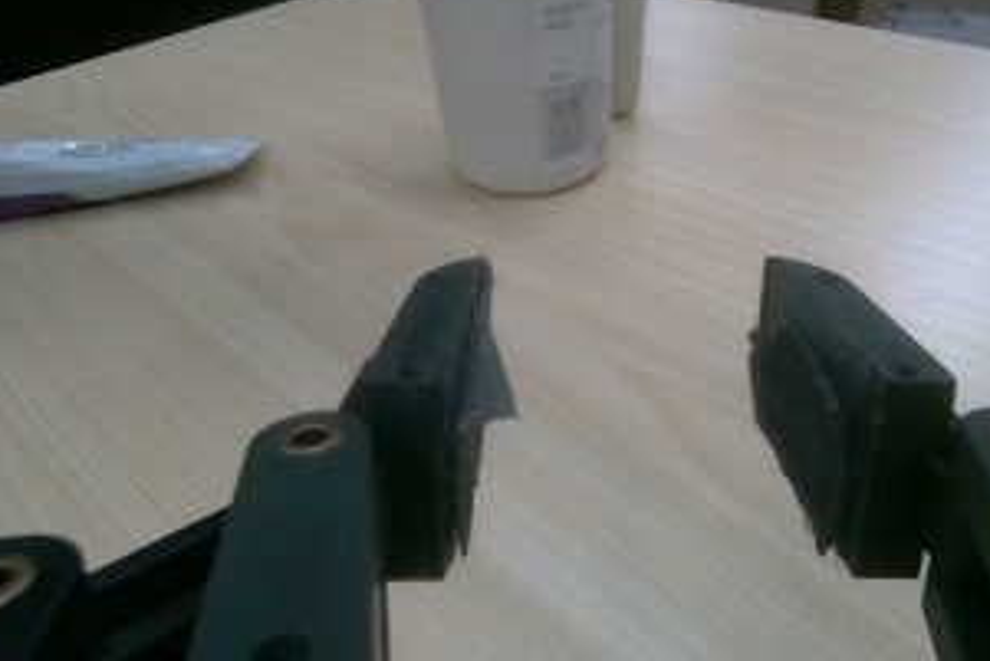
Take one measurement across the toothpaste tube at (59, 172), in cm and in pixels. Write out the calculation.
Actual size ≈ 2.8 cm
Endpoints: (56, 142), (64, 208)
Size in pixels = √((64 − 56)² + (208 − 142)²) = 66 px
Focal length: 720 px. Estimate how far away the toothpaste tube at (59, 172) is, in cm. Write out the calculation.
Depth = focal length × actual size ÷ size in pixels = 720 × 2.8 ÷ 66 = 30.5 cm
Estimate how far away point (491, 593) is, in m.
0.159
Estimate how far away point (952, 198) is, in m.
0.281
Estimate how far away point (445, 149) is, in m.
0.330
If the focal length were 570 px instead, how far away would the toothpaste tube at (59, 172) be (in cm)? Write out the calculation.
Depth = focal length × actual size ÷ size in pixels = 570 × 2.8 ÷ 66 = 24.2 cm
